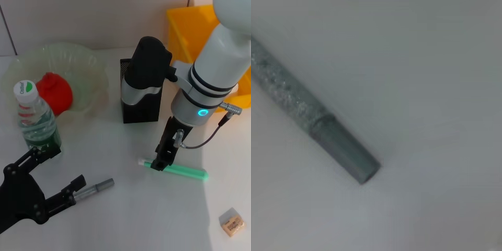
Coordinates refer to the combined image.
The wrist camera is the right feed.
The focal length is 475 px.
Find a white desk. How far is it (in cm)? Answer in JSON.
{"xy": [488, 57], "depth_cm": 22.1}
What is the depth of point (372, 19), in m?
0.228
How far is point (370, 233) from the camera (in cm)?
20.4
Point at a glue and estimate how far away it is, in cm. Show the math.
Pixel: (275, 94)
Opposite edges: (267, 94), (289, 72)
Size in pixels = √((289 - 267)² + (94 - 72)²) = 31 px
True size ≈ 1.3 cm
Distance from the camera = focal length · true size / size in pixels = 475 · 1.3 / 31 = 19.9 cm
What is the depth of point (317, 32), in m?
0.227
